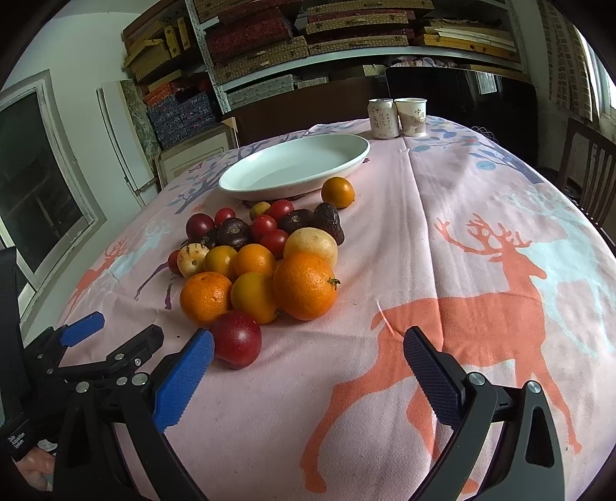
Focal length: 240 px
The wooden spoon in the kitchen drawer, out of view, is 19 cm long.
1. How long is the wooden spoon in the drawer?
19 cm
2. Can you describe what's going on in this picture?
Gripper jaws reach over a covered table where a mix of round fruits sits in front of an empty dish, with shelves of boxes behind.
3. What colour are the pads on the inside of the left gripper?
Blue
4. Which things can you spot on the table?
There is a pile of assorted fruit, a wide shallow dish and two cups on a patterned cloth.
5. the depth at the paper cup at <412, 117>? Answer in cm. Digits only.
39.3
6. Which has more distance from the camera: the spot at pixel <399, 79> or the white plate at <357, 158>?
spot at pixel <399, 79>
7. camera to the tablecloth at <462, 239> distance pls
Answer in cm. Digits only.
18.4
8. Is the spot at pixel <335, 330> nearer to the camera than the drink can at <382, 118>, or the other way round?
spot at pixel <335, 330>
